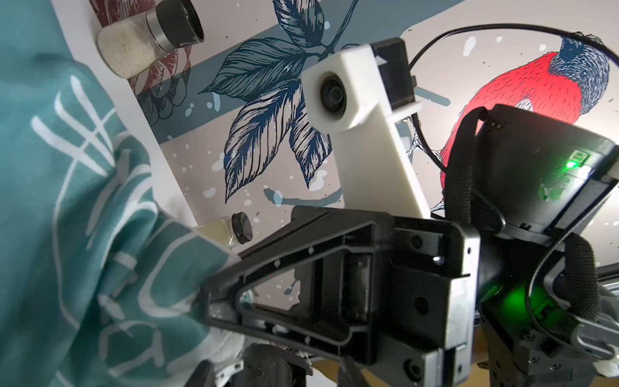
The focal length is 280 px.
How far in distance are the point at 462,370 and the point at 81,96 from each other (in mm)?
188

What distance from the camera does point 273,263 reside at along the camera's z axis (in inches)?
4.39

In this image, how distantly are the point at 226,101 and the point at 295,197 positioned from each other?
204 millimetres

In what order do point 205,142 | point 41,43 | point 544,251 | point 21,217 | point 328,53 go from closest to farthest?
point 21,217
point 41,43
point 544,251
point 328,53
point 205,142

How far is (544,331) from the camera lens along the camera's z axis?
0.607 ft

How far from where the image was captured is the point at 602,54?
466mm

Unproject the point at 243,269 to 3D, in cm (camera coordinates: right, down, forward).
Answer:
(-2.6, 2.7, 10.4)

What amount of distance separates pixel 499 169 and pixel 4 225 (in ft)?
0.744

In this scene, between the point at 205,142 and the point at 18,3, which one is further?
the point at 205,142

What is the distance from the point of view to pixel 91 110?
11.0cm

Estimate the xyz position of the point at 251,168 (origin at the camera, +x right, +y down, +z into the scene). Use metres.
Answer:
(-0.111, -0.044, 0.518)

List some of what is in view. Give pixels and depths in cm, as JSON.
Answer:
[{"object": "shaker", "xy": [135, 47], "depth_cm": 36.1}]

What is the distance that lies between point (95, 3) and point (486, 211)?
0.603m

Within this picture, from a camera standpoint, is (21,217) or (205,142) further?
(205,142)

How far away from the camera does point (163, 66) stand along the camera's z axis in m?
0.464

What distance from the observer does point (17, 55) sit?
0.311 ft

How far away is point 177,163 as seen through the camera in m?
0.516

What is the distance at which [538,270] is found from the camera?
0.174m
